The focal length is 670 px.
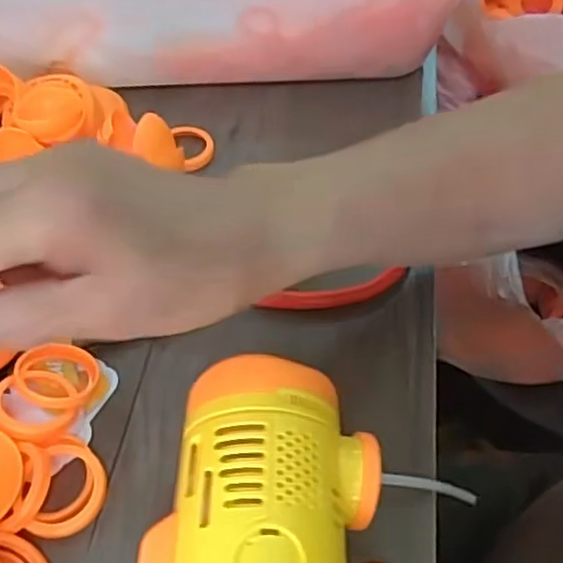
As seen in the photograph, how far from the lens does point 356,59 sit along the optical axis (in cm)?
42.2

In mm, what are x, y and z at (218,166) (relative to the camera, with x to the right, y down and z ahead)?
(-37, -69, 403)

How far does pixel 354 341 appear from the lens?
1.051 ft

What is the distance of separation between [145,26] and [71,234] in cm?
23.5

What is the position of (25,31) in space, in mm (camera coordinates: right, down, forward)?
(-145, -143, 385)

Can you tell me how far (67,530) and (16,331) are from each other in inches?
3.59

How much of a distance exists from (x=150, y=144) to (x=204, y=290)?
0.168m

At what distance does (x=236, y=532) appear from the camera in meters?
0.210

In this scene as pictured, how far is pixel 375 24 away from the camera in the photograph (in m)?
0.394

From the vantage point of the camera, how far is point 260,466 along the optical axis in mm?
222

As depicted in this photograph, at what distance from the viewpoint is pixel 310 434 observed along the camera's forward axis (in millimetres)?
234

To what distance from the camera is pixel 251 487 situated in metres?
0.218

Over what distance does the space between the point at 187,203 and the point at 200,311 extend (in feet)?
0.115

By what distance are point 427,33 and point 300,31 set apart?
7.9cm

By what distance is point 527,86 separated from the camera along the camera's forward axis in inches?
11.54

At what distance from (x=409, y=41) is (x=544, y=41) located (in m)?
0.260

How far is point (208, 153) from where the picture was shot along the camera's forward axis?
0.395 meters

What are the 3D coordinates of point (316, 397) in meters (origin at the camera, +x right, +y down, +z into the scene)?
(0.013, 0.042, 0.245)
